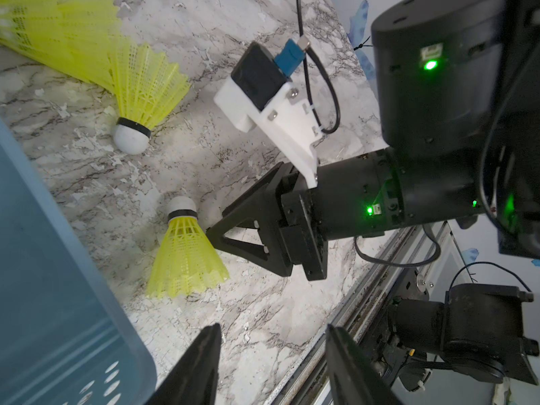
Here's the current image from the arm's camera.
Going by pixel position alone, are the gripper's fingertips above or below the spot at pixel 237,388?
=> above
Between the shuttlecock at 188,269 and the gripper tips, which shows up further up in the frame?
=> the shuttlecock at 188,269
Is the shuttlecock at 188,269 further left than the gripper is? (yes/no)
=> yes
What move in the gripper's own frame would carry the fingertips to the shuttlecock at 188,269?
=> 2.5 inches left, then 1.2 inches down, then 2.9 inches forward
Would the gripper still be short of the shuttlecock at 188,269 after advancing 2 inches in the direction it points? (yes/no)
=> yes
